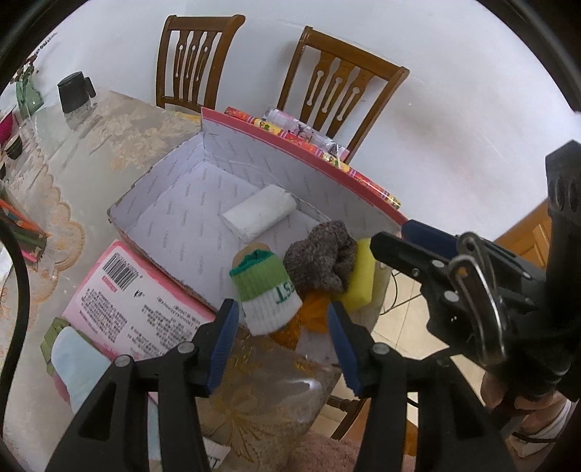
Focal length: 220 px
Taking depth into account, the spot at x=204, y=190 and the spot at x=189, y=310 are 17 centimetres apart.
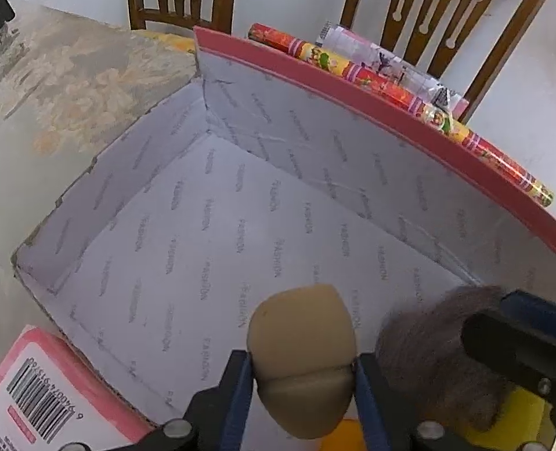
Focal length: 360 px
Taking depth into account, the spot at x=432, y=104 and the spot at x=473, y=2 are 26 centimetres apart.
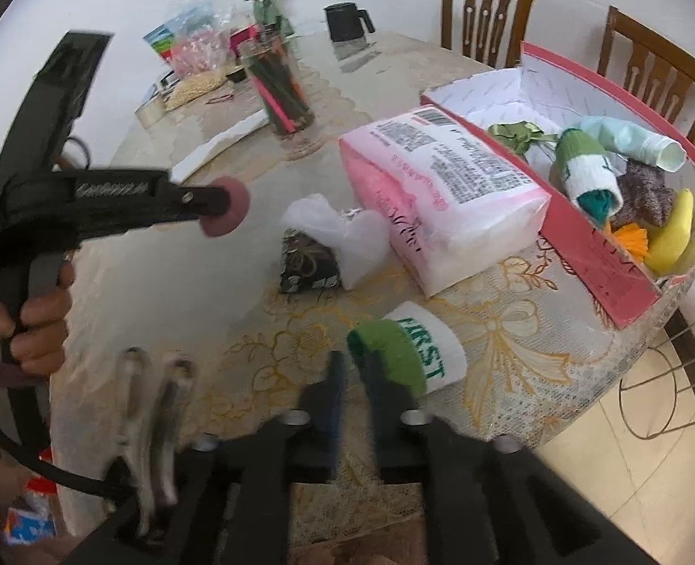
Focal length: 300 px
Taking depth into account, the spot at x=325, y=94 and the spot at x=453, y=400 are 44 centimetres apart.
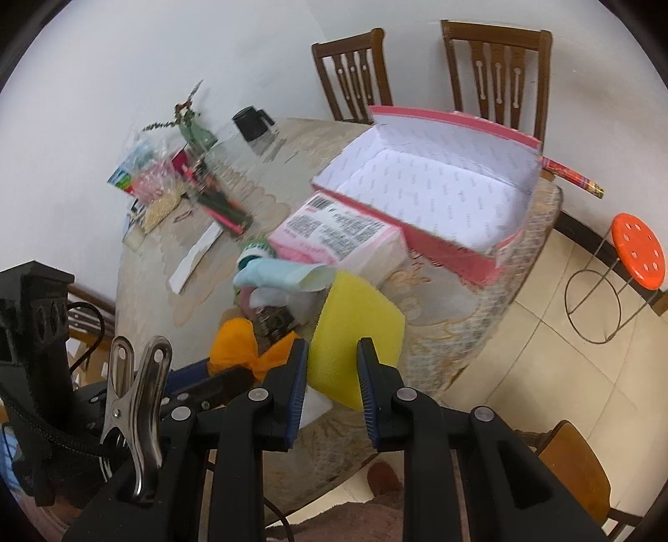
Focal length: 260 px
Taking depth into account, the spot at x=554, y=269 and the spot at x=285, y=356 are 122 centimetres apart.
